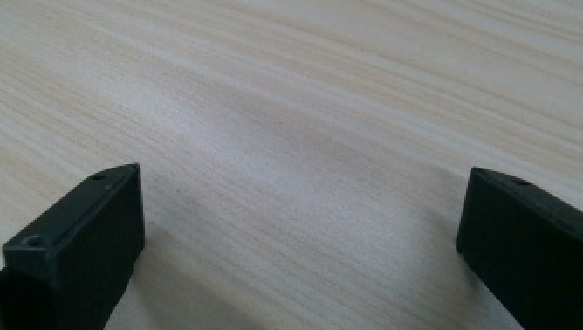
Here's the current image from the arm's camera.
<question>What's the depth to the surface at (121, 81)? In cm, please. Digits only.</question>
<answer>12.5</answer>
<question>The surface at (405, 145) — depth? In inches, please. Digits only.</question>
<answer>4.8</answer>
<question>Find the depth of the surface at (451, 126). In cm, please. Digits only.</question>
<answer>12.6</answer>
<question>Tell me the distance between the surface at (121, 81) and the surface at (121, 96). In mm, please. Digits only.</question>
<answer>7</answer>
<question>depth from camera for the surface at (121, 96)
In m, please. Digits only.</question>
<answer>0.122</answer>
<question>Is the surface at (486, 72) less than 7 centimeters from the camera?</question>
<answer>No.</answer>
